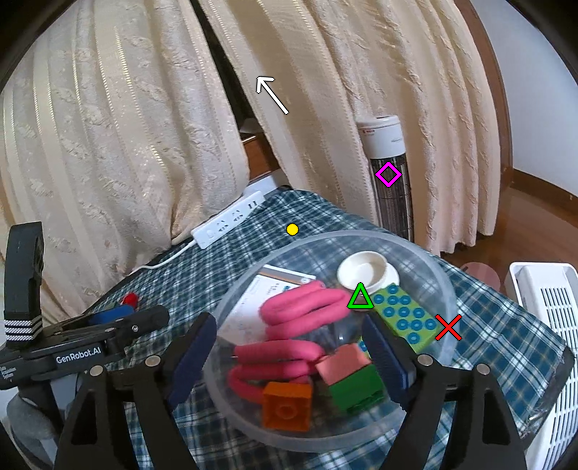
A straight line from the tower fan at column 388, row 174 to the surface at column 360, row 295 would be 455mm long.
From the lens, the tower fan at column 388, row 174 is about 520mm away.
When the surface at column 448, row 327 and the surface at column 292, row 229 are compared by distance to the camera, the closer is the surface at column 448, row 327.
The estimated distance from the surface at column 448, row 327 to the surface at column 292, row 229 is 295mm.
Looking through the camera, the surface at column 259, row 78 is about 421mm away.
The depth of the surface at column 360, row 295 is 194mm.
